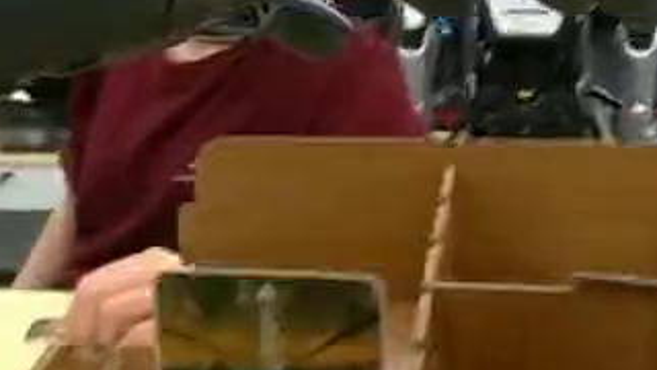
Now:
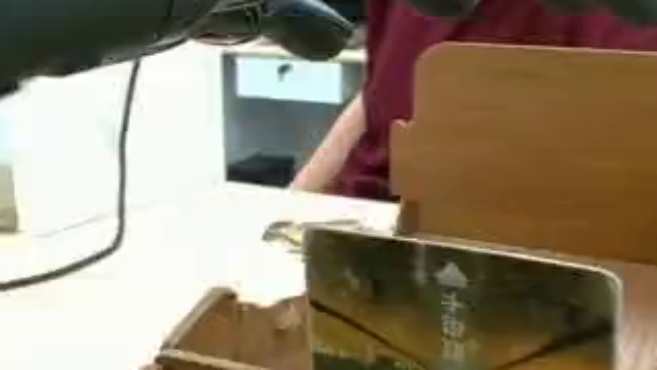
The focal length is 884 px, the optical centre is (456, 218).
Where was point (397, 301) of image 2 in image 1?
[224, 319]
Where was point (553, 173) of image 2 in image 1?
[316, 238]
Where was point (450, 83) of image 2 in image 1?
[230, 169]
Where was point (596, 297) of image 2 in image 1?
[367, 299]
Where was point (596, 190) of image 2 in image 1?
[352, 248]
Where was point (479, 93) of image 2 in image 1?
[251, 177]
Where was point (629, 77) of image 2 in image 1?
[371, 158]
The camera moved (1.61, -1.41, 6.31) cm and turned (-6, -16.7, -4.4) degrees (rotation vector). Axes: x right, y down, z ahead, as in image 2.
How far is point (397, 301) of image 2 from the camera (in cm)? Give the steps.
In image 1: (224, 319)
Lens distortion: small
Corrected for the turn = (224, 319) rotated by (6, 16.7, 4.4) degrees = (484, 216)
Disparity in x = 484 − 397 = 87 px
Pixels from centre = 484 − 456 = 28 px
Depth = (focal length × move right − pixels from centre × move ahead) / disparity = (884 × 1.61 − 28 × 6.31) / 87 = (1423.24 − 176.68) / 87 = 1246.56 / 87 = 14.3 cm
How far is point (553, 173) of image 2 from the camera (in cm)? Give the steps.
In image 1: (316, 238)
Lens distortion: small
Corrected for the turn = (316, 238) rotated by (6, 16.7, 4.4) degrees = (578, 144)
Disparity in y = 144 − 173 = -29 px
Pixels from centre = 144 − 218 = -74 px
Depth = (focal length × move down − pixels from centre × move ahead) / disparity = (884 × (-1.41) − (-74) × 6.31) / (-29) = (-1246.44 − (-466.94)) / (-29) = -779.5 / (-29) = 26.9 cm
